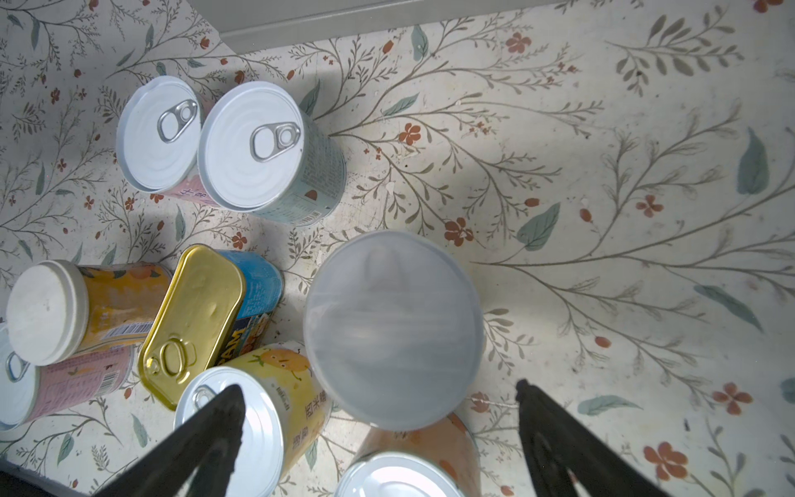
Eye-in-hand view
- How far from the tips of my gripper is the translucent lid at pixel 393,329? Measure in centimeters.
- around 2.6 centimetres
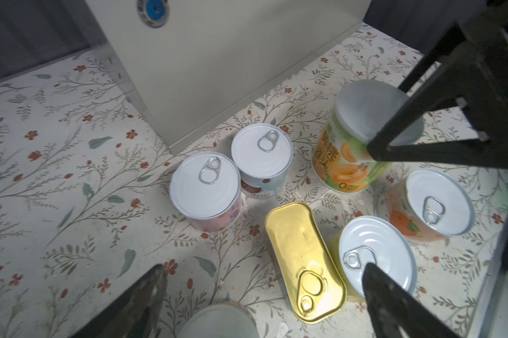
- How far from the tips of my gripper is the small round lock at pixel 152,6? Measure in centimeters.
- around 20.9 centimetres
